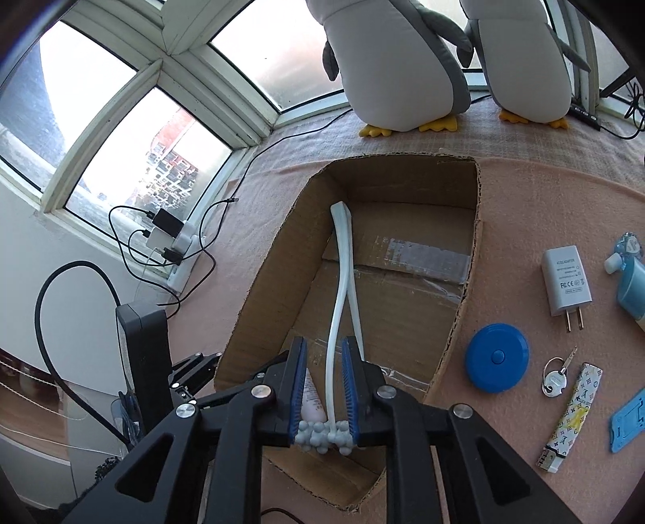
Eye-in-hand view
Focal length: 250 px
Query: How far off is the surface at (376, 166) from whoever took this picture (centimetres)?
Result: 21.4 cm
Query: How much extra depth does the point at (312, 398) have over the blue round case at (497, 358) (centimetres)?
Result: 5.7 cm
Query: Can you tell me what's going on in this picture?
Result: A black two-fingered gripper reaches into an open cardboard box by a window, with two penguin plush toys behind it and small items such as a charger and a blue round case to the right.
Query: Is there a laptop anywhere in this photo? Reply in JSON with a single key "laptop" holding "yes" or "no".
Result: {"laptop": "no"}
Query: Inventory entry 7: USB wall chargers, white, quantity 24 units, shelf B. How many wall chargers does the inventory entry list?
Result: The entry lists 24 units.
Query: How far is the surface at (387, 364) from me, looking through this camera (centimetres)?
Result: 18.6 cm
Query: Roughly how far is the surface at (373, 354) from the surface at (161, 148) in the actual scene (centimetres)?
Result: 60.5 cm
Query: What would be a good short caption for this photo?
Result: Robot gripper over a cardboard box
